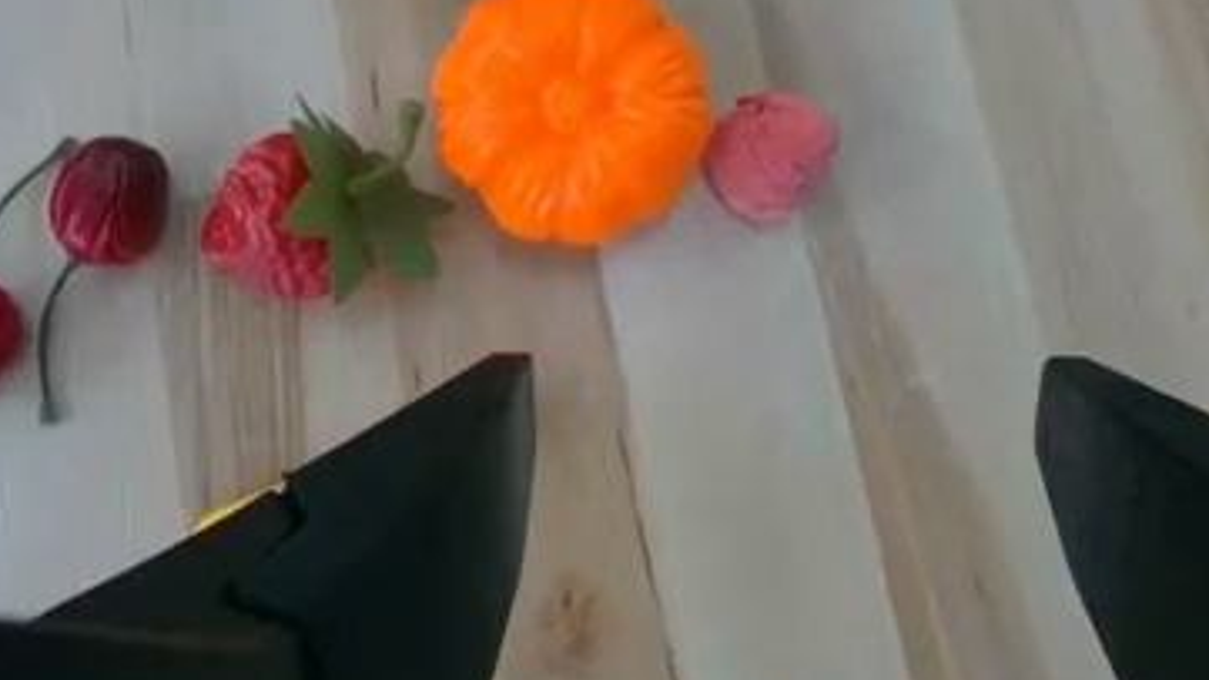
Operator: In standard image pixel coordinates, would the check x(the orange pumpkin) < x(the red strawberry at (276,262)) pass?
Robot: no
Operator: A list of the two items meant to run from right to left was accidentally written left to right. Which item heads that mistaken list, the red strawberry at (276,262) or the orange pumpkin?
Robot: the red strawberry
